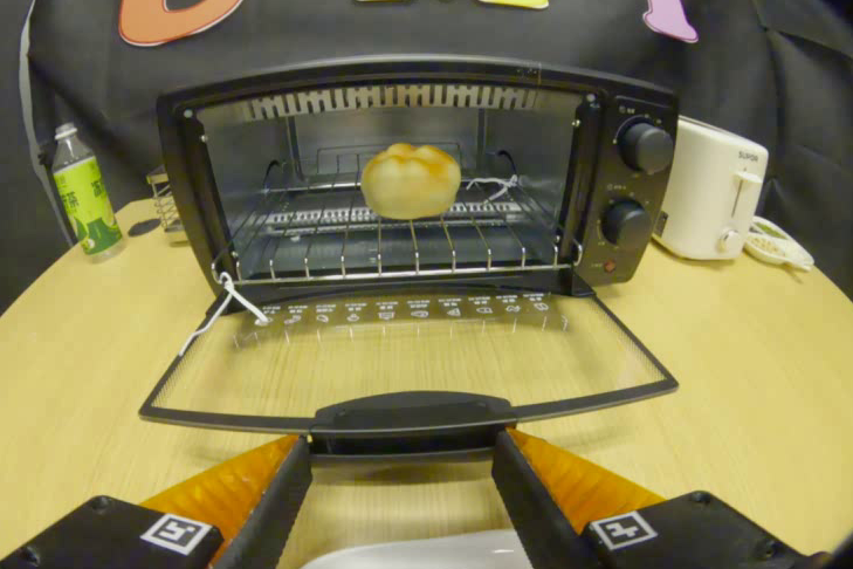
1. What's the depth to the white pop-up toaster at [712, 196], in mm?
270 mm
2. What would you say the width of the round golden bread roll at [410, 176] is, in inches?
2.5 in
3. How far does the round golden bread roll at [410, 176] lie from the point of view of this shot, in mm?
225 mm
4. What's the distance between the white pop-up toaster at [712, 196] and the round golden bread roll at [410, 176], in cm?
30.6 cm
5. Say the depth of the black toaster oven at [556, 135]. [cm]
22.8 cm
